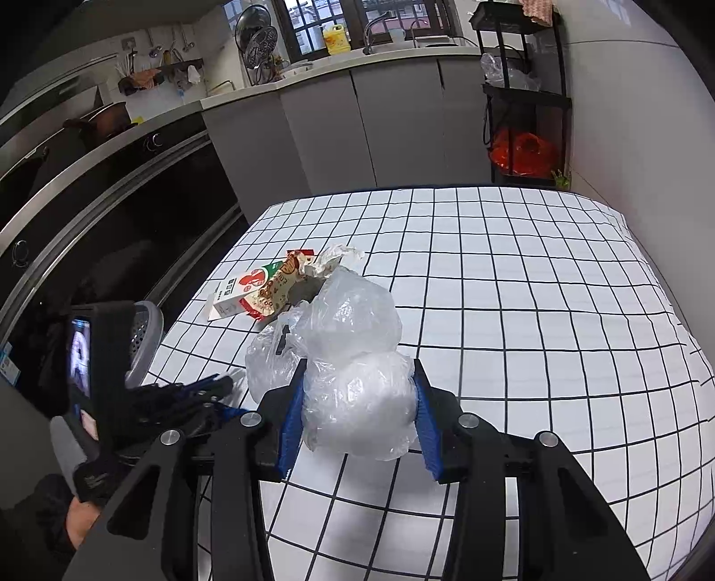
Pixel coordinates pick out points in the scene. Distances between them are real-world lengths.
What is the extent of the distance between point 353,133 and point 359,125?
4.9 centimetres

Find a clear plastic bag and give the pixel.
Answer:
[357,402]

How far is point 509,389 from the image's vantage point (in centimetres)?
19.2

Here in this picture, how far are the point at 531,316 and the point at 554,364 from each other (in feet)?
0.187

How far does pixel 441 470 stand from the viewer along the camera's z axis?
0.062 metres

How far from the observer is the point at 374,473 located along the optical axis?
172 mm

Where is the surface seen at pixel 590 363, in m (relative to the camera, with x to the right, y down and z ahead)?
(0.209, 0.053, 0.178)

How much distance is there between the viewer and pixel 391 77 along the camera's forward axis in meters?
0.808

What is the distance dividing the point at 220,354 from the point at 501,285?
328 mm

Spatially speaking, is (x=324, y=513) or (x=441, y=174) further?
(x=441, y=174)

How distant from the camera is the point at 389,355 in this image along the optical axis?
11.4 cm

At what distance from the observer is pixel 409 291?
294 mm

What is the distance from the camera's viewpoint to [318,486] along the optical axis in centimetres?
17.1

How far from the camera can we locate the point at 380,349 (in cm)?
11.8

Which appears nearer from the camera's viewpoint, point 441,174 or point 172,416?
point 172,416

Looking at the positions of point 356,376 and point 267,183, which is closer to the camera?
point 356,376

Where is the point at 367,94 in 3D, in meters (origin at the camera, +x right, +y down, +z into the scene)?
(0.032, -0.870, 0.888)

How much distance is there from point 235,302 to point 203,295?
0.367ft
